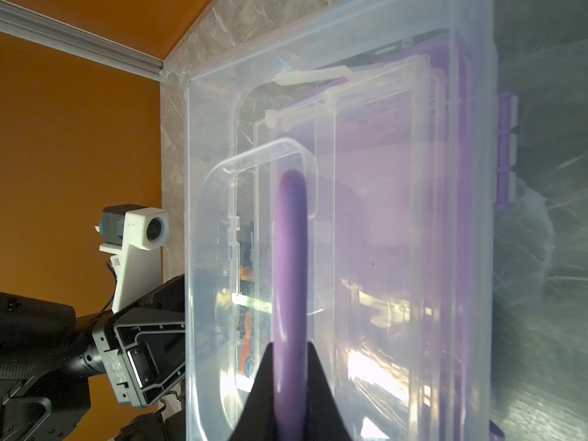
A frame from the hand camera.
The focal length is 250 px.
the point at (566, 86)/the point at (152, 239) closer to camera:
the point at (566, 86)
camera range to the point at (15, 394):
21 centimeters
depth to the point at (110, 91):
62 centimeters
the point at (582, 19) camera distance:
14 centimeters
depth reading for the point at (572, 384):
15 centimeters
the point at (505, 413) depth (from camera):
17 centimeters
